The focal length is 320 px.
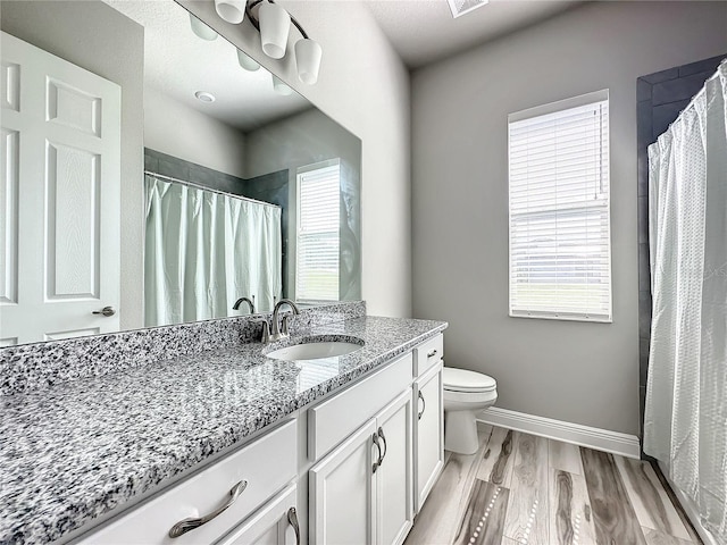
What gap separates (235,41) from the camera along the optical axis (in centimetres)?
117

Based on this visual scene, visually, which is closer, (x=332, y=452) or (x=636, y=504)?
(x=332, y=452)

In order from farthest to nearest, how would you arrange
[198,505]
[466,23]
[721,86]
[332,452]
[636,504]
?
1. [466,23]
2. [636,504]
3. [721,86]
4. [332,452]
5. [198,505]

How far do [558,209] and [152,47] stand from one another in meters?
2.22

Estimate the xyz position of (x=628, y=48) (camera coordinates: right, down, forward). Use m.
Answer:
(1.57, -1.33, 1.89)

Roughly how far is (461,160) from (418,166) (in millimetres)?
353

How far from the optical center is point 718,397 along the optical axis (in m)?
1.07

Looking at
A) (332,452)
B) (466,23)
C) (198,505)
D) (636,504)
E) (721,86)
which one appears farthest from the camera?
(466,23)

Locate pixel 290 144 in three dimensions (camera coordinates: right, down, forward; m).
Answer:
(-0.33, -0.58, 1.44)

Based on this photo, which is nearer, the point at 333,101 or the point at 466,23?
the point at 333,101

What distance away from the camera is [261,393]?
2.22ft

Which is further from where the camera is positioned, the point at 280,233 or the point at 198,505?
the point at 280,233

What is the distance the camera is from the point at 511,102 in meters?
2.23

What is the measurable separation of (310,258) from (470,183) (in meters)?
1.44

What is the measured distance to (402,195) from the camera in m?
2.48

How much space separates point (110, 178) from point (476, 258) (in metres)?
2.11

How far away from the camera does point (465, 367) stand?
2.38m

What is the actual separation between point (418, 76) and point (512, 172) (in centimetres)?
115

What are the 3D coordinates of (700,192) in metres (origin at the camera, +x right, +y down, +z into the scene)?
(1.31, -0.31, 1.24)

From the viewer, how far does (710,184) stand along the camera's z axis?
115 centimetres

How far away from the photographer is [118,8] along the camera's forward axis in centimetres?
86

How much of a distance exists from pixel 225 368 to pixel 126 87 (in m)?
0.82

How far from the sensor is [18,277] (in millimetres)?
685
